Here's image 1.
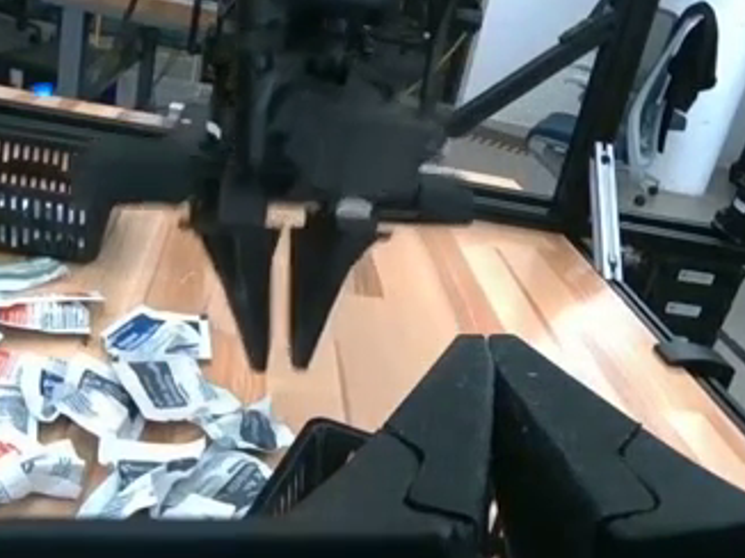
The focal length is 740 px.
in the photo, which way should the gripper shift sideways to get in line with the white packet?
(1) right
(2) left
(2) left

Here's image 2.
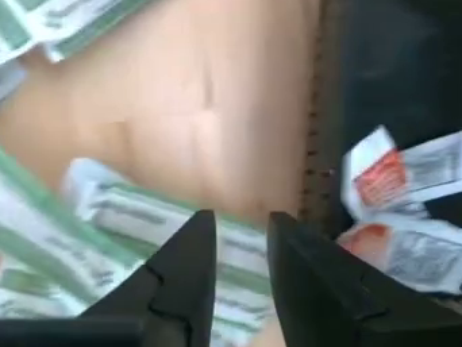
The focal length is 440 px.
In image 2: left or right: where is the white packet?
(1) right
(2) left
(1) right

